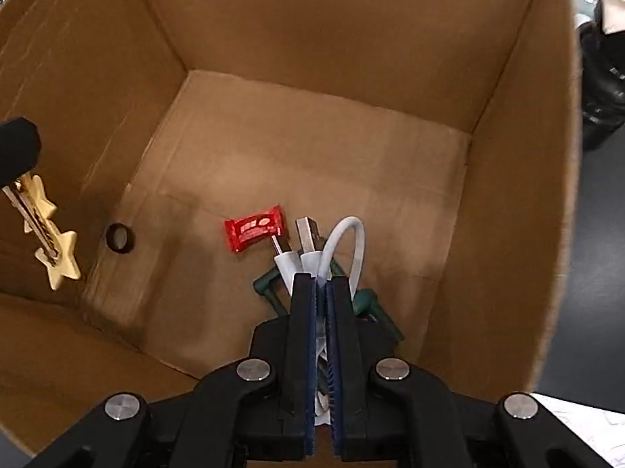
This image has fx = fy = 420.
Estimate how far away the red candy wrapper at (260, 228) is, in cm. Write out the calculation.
Real size: about 4.8 cm
Opposite edges: (225, 238), (284, 222)
Size in pixels = sqrt((284 - 225)^2 + (238 - 222)^2) = 61 px
Depth = focal length * real size / size in pixels = 420 * 4.8 / 61 = 33.0 cm
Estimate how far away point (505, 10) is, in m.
0.207
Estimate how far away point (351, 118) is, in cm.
35.5
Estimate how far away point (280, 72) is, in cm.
35.7
